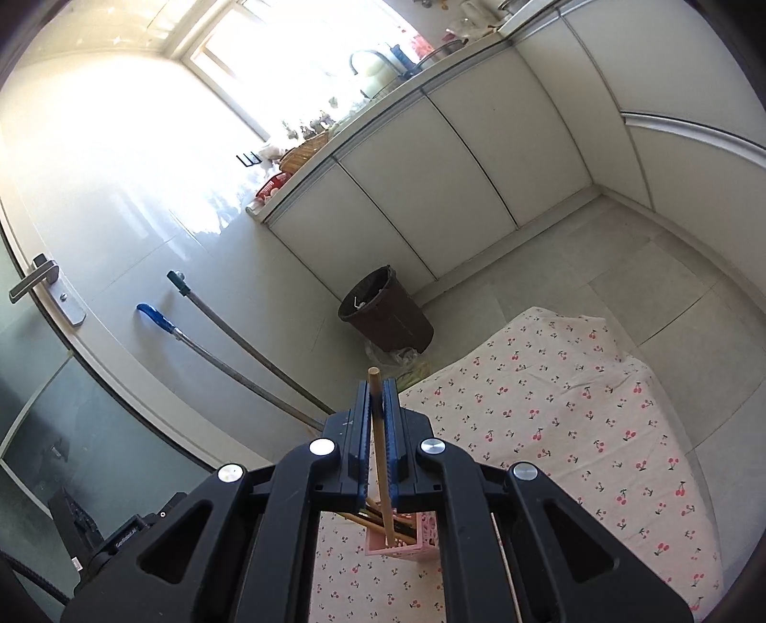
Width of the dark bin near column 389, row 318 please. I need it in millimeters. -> 215 mm.
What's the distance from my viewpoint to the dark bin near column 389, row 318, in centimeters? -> 99.7 cm.
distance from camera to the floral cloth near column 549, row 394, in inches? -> 13.8 in.
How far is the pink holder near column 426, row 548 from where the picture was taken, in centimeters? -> 24.1 cm.
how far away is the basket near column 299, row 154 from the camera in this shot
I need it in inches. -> 40.7 in.
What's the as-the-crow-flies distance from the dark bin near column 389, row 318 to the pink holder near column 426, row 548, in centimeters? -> 79.3 cm.
